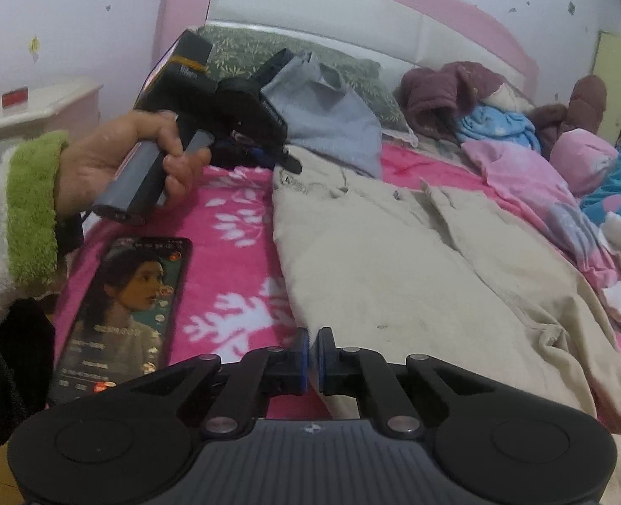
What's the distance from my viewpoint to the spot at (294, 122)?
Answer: about 16.3 inches
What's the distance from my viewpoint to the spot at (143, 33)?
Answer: about 23.9 inches
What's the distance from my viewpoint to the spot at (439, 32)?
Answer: about 30.6 inches
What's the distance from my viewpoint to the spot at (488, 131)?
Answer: about 29.1 inches
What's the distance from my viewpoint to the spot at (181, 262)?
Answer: about 8.6 inches
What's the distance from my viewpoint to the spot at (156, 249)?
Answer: about 8.8 inches
